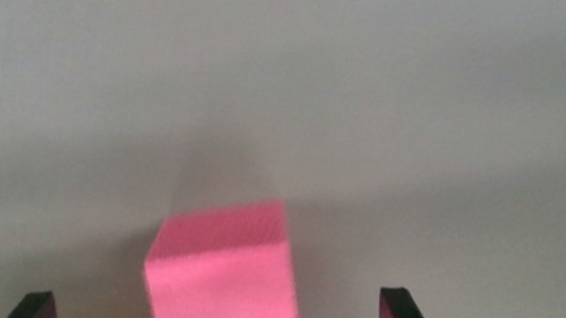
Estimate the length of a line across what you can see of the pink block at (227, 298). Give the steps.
Actual size ≈ 5.7 cm
Edges: (152, 309), (294, 290)
Apparent size = √((294 − 152)² + (309 − 290)²) = 143 px
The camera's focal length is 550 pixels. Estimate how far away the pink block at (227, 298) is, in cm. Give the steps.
Depth = focal length × actual size / apparent size = 550 × 5.7 / 143 = 21.9 cm
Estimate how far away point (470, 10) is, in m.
0.261
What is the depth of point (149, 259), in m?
0.217
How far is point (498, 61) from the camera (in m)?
0.264
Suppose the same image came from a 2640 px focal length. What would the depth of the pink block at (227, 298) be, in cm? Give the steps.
Depth = focal length × actual size / apparent size = 2640 × 5.7 / 143 = 105.2 cm
